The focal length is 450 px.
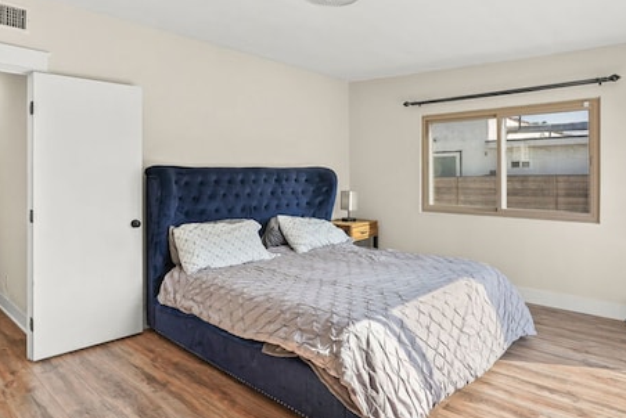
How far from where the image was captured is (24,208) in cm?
370

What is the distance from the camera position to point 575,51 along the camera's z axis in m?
4.18

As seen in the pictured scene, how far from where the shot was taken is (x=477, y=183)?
16.5ft

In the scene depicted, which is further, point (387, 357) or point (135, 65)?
point (135, 65)

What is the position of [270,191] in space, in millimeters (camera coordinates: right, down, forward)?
(-428, -182, 4571)

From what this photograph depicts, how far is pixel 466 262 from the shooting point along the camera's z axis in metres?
3.55

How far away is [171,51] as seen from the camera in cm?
381

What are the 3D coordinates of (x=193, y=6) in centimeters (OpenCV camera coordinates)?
(-86, -146, 317)

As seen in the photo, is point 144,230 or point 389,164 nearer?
point 144,230

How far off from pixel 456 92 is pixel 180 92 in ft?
9.56

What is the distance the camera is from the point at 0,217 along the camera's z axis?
4324mm

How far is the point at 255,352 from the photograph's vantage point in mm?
2661

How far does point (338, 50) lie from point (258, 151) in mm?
1289

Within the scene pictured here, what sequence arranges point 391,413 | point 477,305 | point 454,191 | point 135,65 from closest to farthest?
point 391,413
point 477,305
point 135,65
point 454,191

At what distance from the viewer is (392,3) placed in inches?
122

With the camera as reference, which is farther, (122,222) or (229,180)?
(229,180)

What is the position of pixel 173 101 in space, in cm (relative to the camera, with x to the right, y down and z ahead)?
(-121, -94, 388)

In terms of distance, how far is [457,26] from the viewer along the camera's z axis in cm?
358

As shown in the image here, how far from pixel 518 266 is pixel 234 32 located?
3555mm

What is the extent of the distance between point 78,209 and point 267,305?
1619 millimetres

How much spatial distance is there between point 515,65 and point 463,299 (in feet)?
9.17

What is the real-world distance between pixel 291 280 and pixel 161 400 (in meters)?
1.06

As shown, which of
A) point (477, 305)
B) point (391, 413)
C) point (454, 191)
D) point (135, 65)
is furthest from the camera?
point (454, 191)
